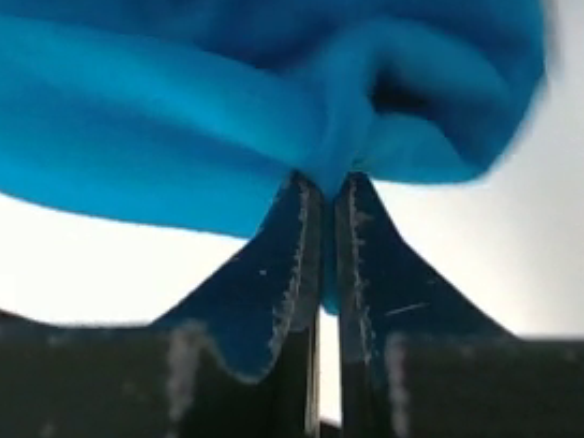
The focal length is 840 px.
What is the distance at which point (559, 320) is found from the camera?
25.7 centimetres

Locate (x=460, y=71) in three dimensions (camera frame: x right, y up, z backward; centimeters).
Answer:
(4.1, 3.6, -20.4)

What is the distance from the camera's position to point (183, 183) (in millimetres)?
206

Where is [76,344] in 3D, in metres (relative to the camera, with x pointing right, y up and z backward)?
(-0.009, -0.005, -0.038)

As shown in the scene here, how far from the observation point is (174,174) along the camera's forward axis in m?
0.207

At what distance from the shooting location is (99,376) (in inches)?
1.47

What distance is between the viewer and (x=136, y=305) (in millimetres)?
395

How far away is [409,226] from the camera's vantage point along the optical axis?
0.877 feet

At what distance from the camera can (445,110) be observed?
0.690ft

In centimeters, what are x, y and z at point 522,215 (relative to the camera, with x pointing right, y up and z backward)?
(6.6, 0.0, -24.1)

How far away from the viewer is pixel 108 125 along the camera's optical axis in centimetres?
21.7

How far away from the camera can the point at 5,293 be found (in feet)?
1.527
